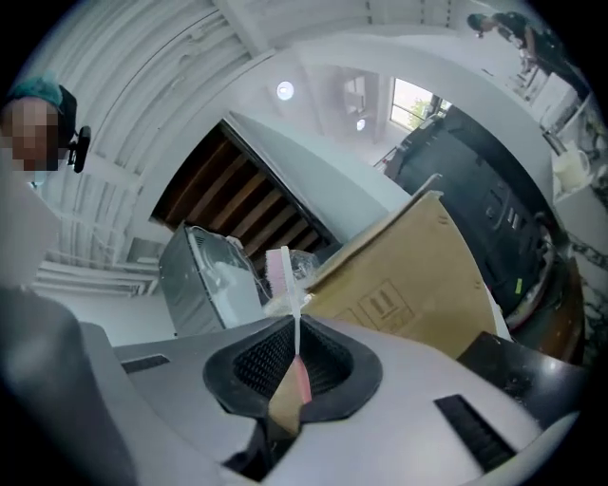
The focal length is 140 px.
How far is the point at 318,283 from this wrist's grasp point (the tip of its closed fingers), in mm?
79

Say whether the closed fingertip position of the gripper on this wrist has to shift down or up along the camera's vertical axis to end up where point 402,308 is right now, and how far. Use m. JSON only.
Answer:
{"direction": "down", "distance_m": 0.030}

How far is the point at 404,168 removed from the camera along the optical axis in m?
0.519

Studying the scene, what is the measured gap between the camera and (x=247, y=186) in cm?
153.4

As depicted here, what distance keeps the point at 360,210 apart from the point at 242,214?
1.491 metres

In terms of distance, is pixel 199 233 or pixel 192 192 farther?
pixel 192 192

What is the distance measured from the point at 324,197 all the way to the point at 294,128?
1.621 feet

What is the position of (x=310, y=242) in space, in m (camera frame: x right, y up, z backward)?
(0.113, 0.010, -2.130)

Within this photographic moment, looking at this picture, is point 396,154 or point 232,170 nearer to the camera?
point 396,154

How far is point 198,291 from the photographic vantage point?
64.6 centimetres

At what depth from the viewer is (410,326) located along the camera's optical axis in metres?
0.149

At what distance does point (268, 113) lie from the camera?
70.5 centimetres

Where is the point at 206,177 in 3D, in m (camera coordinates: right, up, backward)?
(-1.037, 0.718, -1.307)

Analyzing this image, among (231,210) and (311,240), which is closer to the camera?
(231,210)

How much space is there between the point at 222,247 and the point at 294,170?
81.4 cm

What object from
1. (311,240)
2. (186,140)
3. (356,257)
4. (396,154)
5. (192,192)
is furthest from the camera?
(311,240)

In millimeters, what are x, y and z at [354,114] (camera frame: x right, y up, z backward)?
(881, 2174, -1860)

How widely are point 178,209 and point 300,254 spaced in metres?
1.724

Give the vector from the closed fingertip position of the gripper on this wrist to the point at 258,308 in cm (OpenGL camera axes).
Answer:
(-25.2, -33.3, -68.7)

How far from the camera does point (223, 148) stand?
3.953 feet

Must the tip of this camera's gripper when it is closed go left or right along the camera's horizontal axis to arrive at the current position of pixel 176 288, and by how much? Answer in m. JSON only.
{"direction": "left", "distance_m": 0.789}

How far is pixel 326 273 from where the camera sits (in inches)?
6.92

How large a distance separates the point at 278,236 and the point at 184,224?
128.5 centimetres

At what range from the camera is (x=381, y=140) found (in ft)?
7.269

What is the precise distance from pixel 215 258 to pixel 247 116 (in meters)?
1.015

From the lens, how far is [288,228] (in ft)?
6.569

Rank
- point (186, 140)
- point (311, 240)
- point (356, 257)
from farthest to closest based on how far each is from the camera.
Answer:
point (311, 240) → point (186, 140) → point (356, 257)
